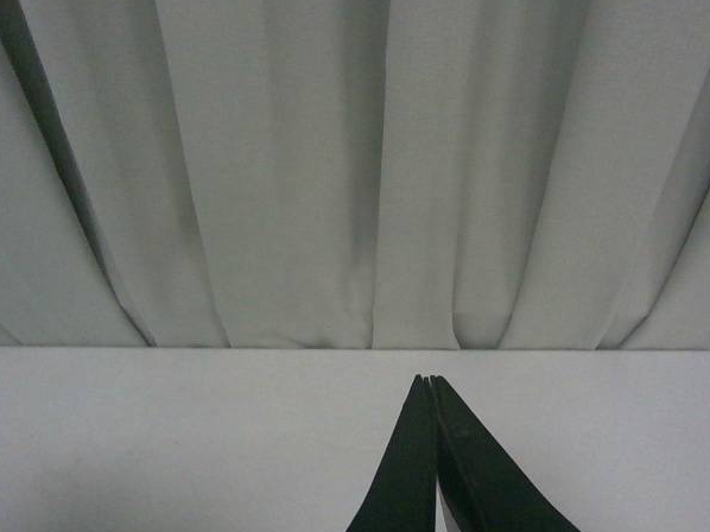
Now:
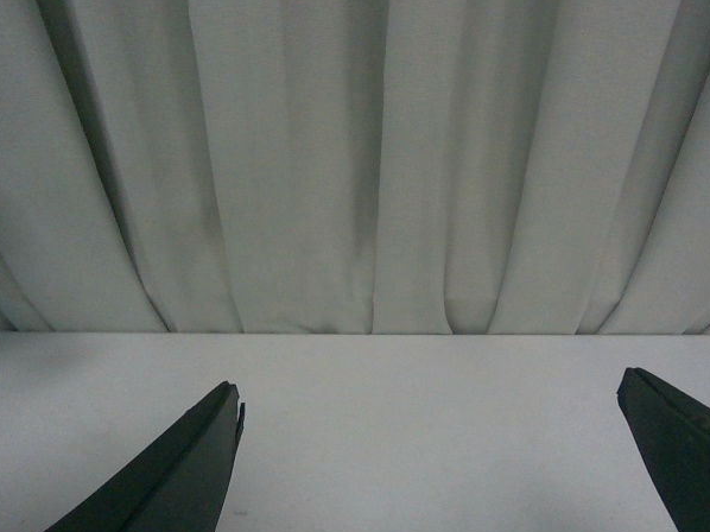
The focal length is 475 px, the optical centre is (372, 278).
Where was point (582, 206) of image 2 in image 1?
[613, 212]
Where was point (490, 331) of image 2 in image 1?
[502, 346]
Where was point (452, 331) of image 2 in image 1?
[460, 347]
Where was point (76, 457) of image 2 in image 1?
[36, 500]
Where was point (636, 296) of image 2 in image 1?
[667, 310]
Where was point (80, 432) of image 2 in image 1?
[42, 468]
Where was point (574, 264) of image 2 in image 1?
[599, 276]
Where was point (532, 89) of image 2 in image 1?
[559, 77]
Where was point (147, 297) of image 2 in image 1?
[122, 310]
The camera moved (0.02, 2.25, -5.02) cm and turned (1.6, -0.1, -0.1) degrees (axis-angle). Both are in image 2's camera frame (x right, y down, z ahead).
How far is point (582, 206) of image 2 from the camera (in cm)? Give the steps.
In image 1: (613, 212)
Lens distortion: small
With the camera's turn undone = (613, 212) rotated by (-1.6, 0.1, 0.1) degrees = (613, 226)
Parallax in x = 613 - 582 = 31 px
Pixels from centre = 613 - 372 = 241 px
Depth = (focal length × move right - pixels from centre × move ahead) / parallax = (475 × 0.02 - 241 × (-5.02)) / 31 = (9.5 - (-1209.82)) / 31 = 1219.32 / 31 = 39.3 cm
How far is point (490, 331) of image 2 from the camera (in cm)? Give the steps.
In image 1: (502, 346)
Lens distortion: small
With the camera's turn undone = (502, 346) rotated by (-1.6, 0.1, 0.1) degrees = (503, 360)
Parallax in y = 360 - 331 = 29 px
Pixels from centre = 360 - 278 = 82 px
Depth = (focal length × move down - pixels from centre × move ahead) / parallax = (475 × 2.25 - 82 × (-5.02)) / 29 = (1068.75 - (-411.64)) / 29 = 1480.39 / 29 = 51.0 cm
